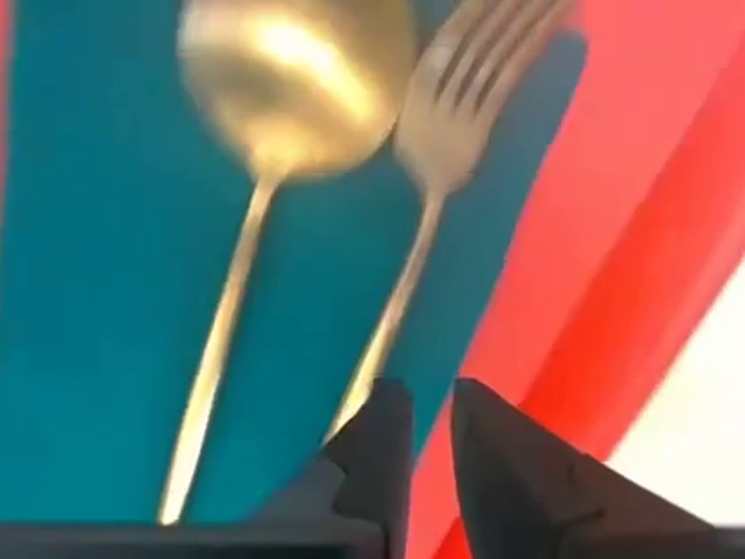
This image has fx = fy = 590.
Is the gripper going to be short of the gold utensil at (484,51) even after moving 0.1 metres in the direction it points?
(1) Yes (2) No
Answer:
(2) No
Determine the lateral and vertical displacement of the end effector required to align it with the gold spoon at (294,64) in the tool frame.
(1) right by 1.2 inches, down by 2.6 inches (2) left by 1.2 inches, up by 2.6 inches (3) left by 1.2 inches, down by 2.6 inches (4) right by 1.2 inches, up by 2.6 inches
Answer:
(2) left by 1.2 inches, up by 2.6 inches
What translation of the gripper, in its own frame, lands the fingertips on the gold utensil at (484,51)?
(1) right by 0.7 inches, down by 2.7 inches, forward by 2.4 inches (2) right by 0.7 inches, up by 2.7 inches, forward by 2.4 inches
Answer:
(2) right by 0.7 inches, up by 2.7 inches, forward by 2.4 inches
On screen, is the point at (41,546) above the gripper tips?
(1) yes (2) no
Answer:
(2) no
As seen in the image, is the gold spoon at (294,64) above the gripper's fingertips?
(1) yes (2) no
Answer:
(1) yes
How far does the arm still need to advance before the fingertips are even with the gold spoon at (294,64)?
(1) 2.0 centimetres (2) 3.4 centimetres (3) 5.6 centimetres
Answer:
(3) 5.6 centimetres
